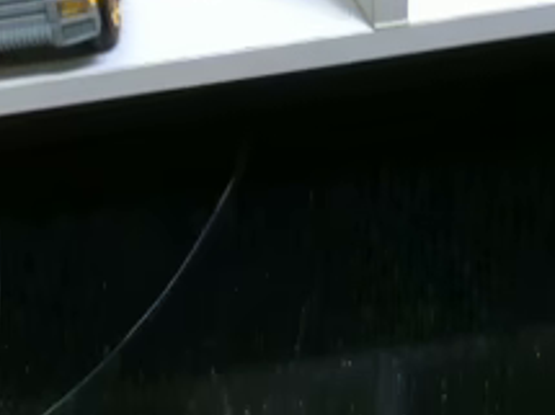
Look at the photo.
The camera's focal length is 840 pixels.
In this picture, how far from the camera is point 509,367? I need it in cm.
Roughly 29.8 cm.
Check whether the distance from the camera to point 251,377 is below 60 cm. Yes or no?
yes
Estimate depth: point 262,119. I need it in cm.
Estimated at 42.6 cm.
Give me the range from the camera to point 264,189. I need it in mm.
Maybe 383 mm.
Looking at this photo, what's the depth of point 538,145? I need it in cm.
About 39.2 cm from the camera.
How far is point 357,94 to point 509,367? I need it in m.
roughly 0.182 m
